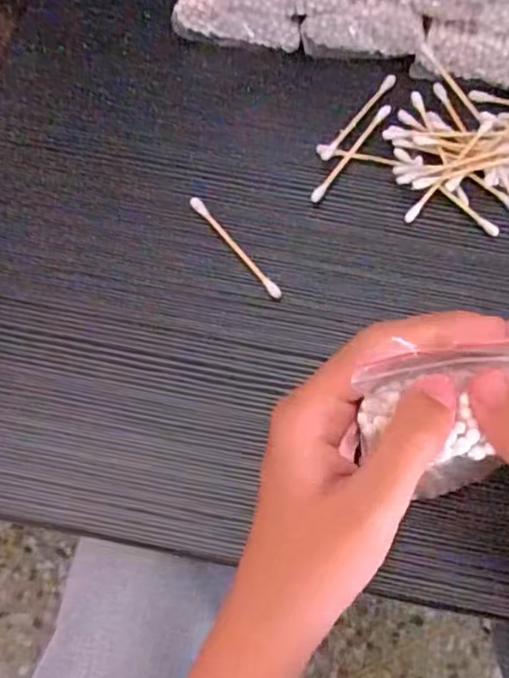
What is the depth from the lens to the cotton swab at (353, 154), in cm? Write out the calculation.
Edge pixels: (388, 105), (310, 202)
Real span across the line of sight ≈ 6.4 cm
Span in pixels = √((388 - 310)² + (202 - 105)²) = 124 px
Focal length ≈ 640 px
Distance from the camera = focal length × real span / span in pixels = 640 × 6.4 / 124 = 33.0 cm
